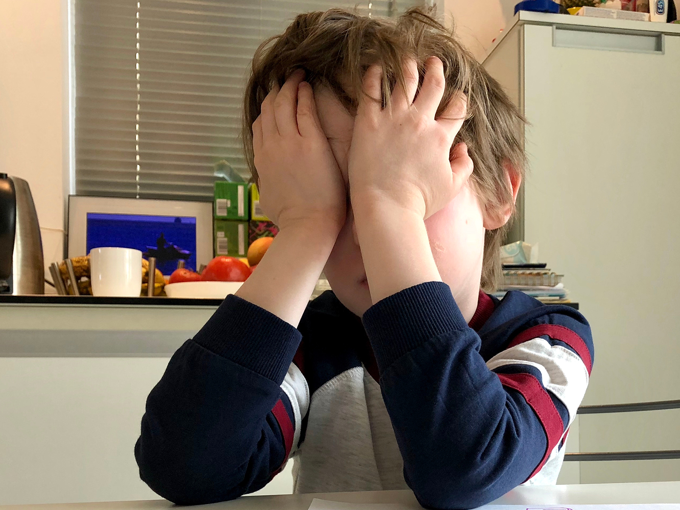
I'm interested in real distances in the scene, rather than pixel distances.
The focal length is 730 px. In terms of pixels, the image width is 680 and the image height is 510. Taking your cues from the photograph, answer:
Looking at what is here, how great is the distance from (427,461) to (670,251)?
6.07 feet

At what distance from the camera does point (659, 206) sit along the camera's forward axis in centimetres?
205

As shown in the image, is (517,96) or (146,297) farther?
(517,96)

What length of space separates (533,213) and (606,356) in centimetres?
45

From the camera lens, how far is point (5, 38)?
7.33 ft

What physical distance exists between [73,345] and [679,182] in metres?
1.67

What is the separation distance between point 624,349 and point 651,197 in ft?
1.46

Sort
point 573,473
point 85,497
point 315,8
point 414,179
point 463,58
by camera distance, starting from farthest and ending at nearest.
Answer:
point 315,8
point 573,473
point 85,497
point 463,58
point 414,179

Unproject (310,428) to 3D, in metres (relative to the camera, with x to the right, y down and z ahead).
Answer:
(-0.03, 0.16, 0.68)

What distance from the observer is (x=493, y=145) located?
2.32 feet

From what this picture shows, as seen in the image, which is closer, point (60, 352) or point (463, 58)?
point (463, 58)

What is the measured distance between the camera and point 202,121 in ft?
8.01

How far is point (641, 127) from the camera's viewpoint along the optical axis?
81.1 inches

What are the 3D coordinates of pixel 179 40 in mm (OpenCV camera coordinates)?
(-529, -710, 2442)

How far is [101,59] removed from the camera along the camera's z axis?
94.2 inches

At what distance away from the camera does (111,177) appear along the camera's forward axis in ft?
7.82

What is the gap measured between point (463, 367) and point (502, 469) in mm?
72

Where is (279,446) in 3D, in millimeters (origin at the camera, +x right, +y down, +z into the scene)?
(-49, 156, 599)

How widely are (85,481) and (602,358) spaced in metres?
1.35

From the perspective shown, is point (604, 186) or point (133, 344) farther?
point (604, 186)

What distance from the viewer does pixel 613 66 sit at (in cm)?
206

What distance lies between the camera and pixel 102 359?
1468 mm

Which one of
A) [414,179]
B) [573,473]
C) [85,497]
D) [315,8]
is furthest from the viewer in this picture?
[315,8]
